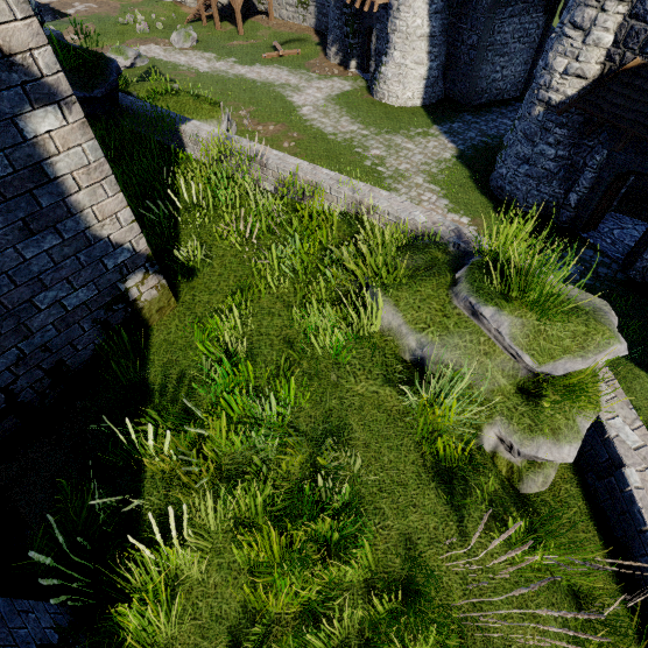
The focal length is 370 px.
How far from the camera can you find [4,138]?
3012mm

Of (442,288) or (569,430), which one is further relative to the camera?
(442,288)

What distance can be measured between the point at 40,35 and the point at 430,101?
23.9 meters

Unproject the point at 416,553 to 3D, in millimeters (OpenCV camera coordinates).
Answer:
(859, 2135, 3505)

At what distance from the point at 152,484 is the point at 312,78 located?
28.6 m

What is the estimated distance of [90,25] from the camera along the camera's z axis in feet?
110

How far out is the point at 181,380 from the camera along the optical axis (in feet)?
15.4

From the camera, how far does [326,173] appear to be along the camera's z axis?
315 inches

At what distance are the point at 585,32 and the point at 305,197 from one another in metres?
11.0

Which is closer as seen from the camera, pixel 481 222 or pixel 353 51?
pixel 481 222

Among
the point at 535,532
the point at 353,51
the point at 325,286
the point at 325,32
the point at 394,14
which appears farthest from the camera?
the point at 325,32

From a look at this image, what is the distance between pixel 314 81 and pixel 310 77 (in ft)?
2.49

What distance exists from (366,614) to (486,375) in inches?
105

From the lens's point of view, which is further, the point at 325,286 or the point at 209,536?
the point at 325,286

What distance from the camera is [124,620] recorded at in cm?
304

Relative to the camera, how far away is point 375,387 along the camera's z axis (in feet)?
14.9

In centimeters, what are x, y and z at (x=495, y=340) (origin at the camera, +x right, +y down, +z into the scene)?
(199, 20, 437)

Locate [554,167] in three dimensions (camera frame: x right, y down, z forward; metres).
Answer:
(8.53, -5.81, 13.98)

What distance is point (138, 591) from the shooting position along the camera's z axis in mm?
3292

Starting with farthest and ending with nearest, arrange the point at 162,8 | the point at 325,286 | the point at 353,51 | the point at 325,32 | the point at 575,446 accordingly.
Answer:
the point at 162,8 > the point at 325,32 > the point at 353,51 > the point at 325,286 > the point at 575,446

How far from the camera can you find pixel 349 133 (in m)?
20.1

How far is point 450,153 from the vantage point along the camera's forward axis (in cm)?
1842

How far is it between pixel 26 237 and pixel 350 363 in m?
3.64
